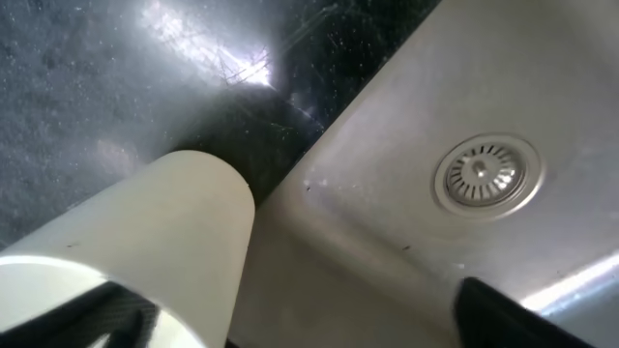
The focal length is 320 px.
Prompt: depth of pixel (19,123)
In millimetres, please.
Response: 157mm

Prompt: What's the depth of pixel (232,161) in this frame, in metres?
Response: 0.157m

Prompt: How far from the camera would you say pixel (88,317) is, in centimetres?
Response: 6.8cm

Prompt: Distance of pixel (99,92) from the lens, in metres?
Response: 0.144m

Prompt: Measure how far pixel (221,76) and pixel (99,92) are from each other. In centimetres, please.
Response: 6.0cm

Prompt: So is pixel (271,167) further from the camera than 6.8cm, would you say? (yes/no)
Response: Yes

